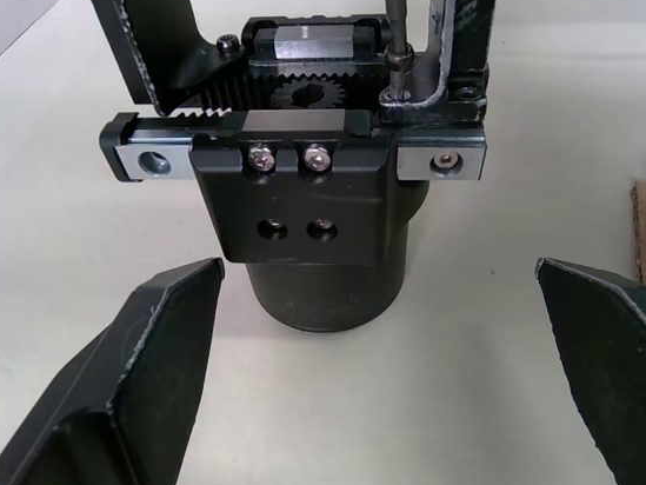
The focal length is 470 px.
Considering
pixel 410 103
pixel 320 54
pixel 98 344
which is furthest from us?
pixel 320 54

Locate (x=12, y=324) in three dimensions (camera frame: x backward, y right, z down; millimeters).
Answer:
(-145, -95, 25)

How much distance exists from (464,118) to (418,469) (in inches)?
3.10

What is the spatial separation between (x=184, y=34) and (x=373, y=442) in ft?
0.337

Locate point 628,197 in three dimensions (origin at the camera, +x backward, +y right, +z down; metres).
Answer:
(-0.156, 0.107, -0.016)

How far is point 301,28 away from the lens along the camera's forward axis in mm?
112

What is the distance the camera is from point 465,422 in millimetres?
111

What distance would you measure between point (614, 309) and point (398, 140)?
4.7 centimetres

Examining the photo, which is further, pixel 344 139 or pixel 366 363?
pixel 366 363

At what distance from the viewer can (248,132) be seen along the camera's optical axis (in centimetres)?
8.7

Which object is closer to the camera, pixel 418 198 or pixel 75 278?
pixel 418 198

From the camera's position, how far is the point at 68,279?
15.4 cm

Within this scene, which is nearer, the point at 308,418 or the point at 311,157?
the point at 311,157

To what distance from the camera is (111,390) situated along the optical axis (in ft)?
0.196

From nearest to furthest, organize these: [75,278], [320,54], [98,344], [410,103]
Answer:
[98,344], [410,103], [320,54], [75,278]

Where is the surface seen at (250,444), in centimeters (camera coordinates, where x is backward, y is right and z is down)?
(-11.5, -1.8, 5.0)

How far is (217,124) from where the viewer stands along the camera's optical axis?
0.097 metres

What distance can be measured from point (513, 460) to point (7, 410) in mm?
130

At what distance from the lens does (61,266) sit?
0.158 m

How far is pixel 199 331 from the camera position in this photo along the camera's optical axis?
0.089 m

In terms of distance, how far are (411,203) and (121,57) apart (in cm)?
6.6

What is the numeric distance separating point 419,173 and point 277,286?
0.049m

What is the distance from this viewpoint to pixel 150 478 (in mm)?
66
